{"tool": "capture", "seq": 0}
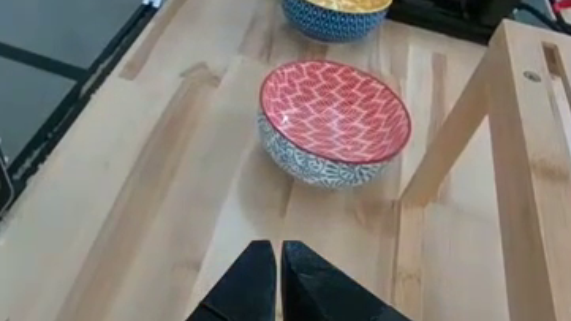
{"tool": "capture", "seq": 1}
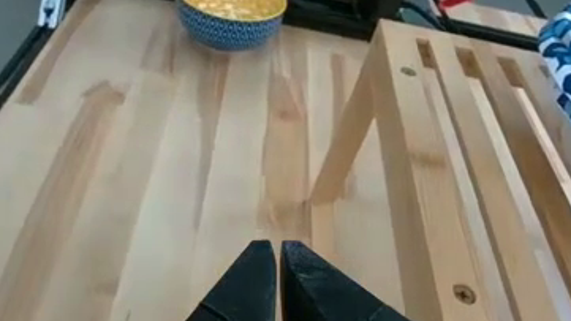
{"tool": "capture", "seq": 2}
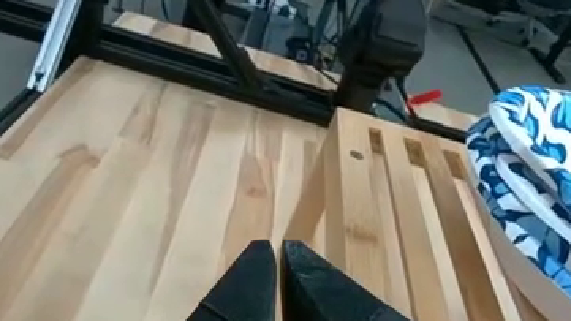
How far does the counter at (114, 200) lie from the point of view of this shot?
0.453 m
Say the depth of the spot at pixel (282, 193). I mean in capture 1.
0.435 m
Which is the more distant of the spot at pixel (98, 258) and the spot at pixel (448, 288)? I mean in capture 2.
the spot at pixel (98, 258)
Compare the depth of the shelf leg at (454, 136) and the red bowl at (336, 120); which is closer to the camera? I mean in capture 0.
the shelf leg
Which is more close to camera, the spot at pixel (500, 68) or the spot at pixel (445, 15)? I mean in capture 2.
the spot at pixel (500, 68)
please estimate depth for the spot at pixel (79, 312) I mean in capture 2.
0.348 m
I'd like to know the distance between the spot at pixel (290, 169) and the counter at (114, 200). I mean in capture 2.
0.206 m
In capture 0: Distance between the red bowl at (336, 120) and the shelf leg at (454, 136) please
0.127 m
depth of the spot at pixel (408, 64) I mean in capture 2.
0.640 m
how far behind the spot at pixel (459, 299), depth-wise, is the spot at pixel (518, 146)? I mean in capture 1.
0.077 m
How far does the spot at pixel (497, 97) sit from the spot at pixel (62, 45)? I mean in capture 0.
1.835 m
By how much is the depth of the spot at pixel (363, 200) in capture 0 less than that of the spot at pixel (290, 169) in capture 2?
0.161 m
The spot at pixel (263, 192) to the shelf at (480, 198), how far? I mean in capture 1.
0.229 m
